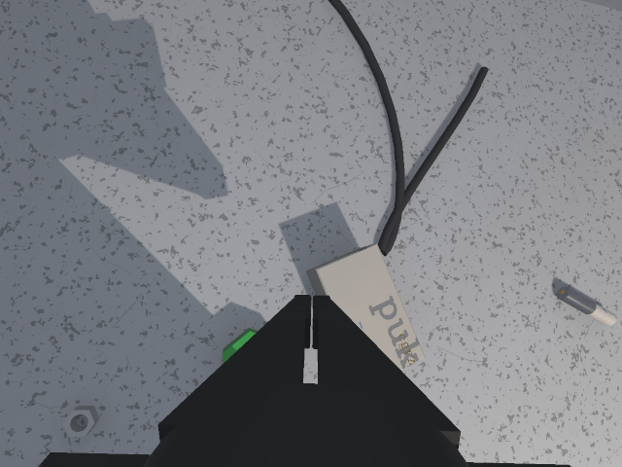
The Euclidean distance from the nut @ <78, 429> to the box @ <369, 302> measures 6.6 inches.
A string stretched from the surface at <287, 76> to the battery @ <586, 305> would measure 10.5 inches.
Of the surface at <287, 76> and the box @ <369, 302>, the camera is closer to the box @ <369, 302>.
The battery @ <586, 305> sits 9.8 inches from the camera.
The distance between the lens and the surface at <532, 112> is 11.0 inches.
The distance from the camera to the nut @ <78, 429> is 7.2 inches.
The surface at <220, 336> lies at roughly 8.1 inches from the camera.
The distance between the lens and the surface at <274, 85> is 9.3 inches.
